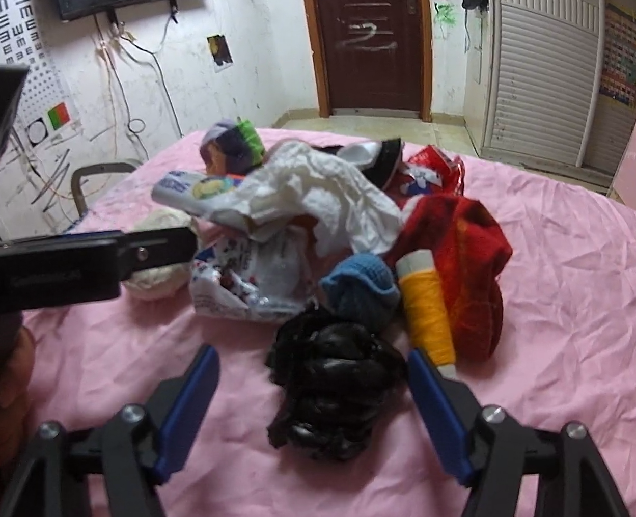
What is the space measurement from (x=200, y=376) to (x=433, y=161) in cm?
18.8

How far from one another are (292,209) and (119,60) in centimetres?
121.5

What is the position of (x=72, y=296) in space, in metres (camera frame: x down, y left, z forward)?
(0.012, 0.086, 0.085)

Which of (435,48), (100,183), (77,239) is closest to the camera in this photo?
(77,239)

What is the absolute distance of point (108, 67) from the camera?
0.780 meters

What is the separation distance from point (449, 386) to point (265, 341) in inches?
3.49

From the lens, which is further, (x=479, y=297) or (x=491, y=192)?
(x=491, y=192)

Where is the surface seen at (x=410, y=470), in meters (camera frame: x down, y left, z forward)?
(0.078, -0.035, 0.093)

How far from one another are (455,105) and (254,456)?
2.623m

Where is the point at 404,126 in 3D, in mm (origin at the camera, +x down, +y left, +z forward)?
(-1008, -655, 2170)

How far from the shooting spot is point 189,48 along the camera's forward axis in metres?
1.176

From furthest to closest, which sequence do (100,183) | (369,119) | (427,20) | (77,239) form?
(369,119) > (427,20) > (100,183) > (77,239)

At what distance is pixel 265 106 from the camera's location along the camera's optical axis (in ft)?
6.855

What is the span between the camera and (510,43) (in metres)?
1.167

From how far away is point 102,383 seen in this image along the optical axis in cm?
12.3

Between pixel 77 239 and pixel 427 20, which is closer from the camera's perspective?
pixel 77 239

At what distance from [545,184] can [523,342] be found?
16.8 cm

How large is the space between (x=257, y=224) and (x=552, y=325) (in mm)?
165

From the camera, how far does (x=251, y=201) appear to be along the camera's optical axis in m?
0.153

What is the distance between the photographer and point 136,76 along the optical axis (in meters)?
0.925

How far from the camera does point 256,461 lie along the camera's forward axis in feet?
0.335

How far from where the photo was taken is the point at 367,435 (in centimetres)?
10.0

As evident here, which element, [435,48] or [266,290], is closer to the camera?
[266,290]
